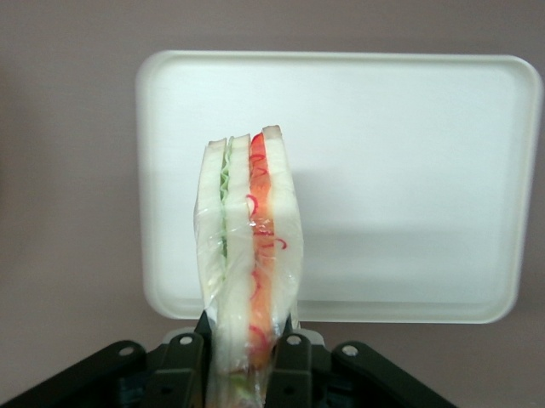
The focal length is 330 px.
Question: If I'm looking through this camera, how far away is the sandwich seen at (249,255) in centimeters?
Answer: about 15.9 cm

Question: How far would I have to move to get from the sandwich seen at (249,255) to the spot at pixel (496,165) in a straight line in centimeters?
Answer: about 29.5 cm

Question: quick q: the spot at pixel (197,147) under 49 cm from the cam? Reply YES or NO.
Answer: YES

Question: How far is the tray seen at (383,170) from where the picture was taken in centimeters?
Answer: about 32.9 cm

